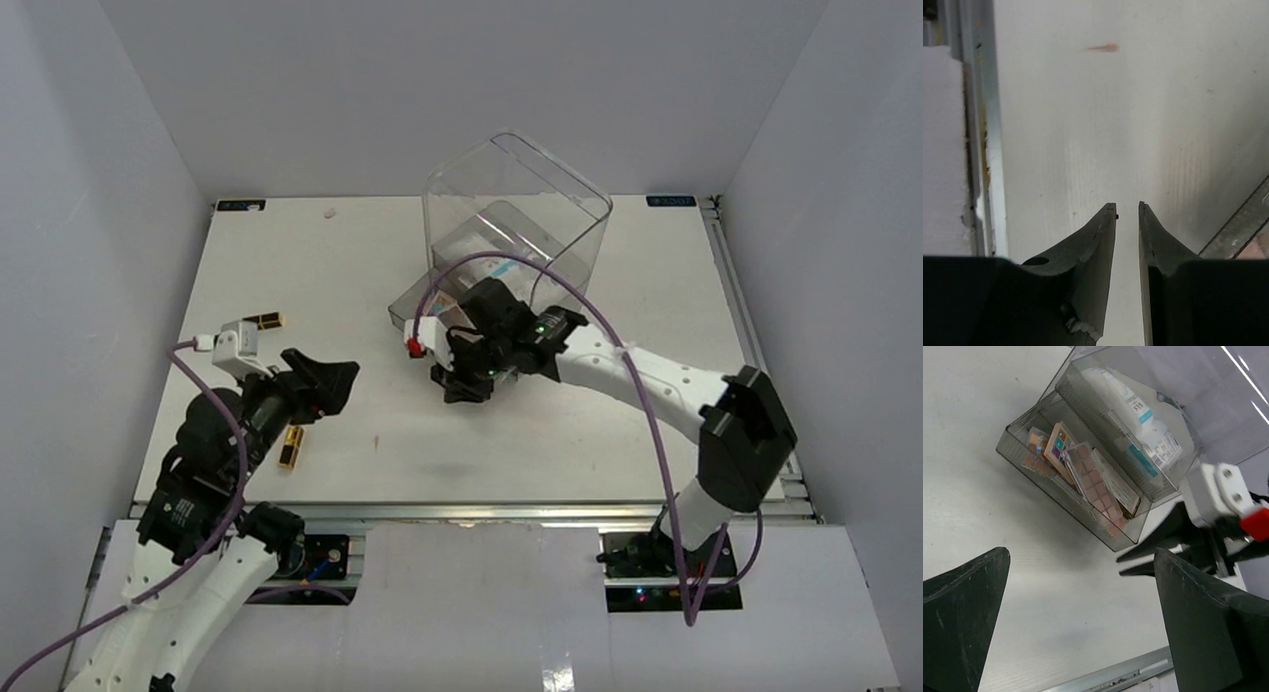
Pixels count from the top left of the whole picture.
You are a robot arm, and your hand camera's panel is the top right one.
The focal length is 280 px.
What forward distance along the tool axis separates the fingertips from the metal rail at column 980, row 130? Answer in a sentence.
The forward distance from the fingertips along the gripper's pointing direction to the metal rail at column 980, row 130 is 136 mm.

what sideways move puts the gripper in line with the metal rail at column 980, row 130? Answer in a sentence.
The left/right displacement of the metal rail at column 980, row 130 relative to the tool tip is 157 mm to the left.

